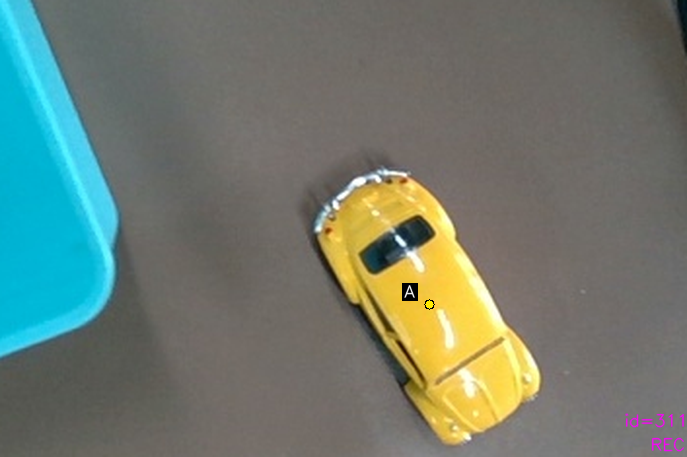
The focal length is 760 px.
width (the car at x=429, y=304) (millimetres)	42
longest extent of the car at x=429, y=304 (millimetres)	105
